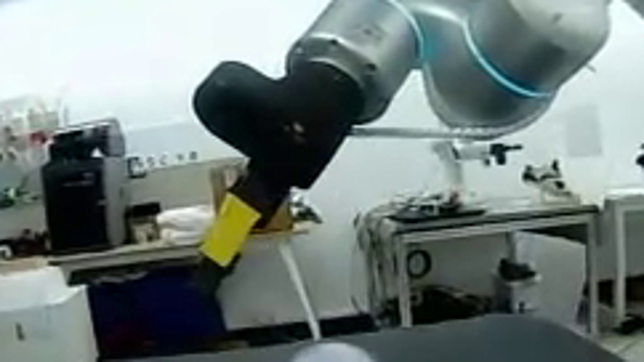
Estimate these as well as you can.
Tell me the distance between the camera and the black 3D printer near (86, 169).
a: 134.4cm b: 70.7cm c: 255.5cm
c
